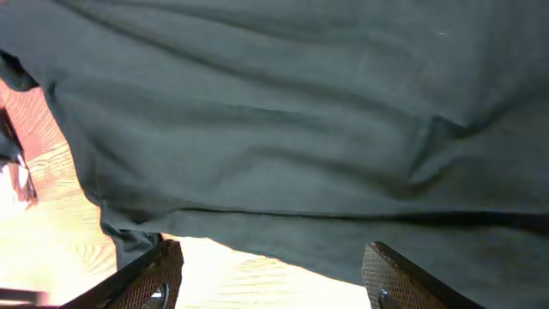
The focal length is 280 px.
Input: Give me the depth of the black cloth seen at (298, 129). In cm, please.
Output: 20.2
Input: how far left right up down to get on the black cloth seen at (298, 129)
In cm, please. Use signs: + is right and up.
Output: 1.8, 0.3
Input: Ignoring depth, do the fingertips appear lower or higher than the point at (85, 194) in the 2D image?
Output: lower
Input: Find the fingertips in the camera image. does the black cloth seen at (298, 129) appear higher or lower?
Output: higher
